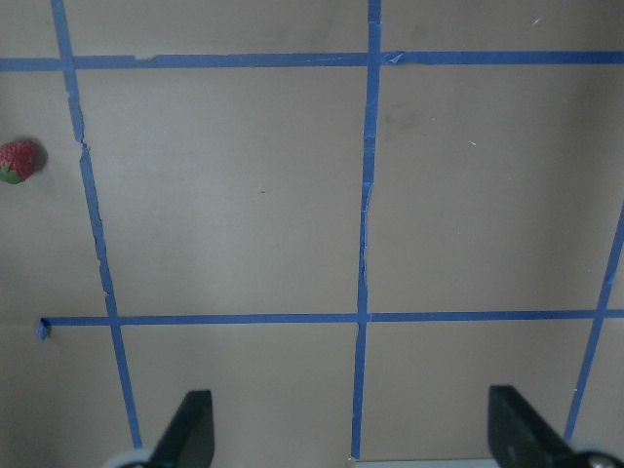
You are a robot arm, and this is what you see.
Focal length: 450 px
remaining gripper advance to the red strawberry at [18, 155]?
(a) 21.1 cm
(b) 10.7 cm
a
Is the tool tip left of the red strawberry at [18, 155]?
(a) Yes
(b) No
b
